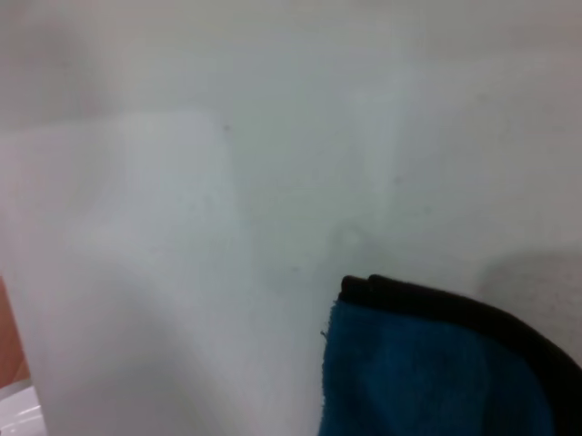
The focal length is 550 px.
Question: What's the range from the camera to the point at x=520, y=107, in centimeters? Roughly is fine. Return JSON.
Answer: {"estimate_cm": 22}

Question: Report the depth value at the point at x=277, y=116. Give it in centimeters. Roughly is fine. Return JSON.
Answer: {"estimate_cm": 22}

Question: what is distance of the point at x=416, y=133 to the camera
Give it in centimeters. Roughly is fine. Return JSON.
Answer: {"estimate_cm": 22}

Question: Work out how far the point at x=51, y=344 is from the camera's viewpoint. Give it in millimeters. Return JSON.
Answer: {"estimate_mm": 207}

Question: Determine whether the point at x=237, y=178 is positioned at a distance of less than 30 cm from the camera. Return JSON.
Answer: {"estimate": true}

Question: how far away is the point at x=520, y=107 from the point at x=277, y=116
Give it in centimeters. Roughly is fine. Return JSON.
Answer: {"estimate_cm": 9}

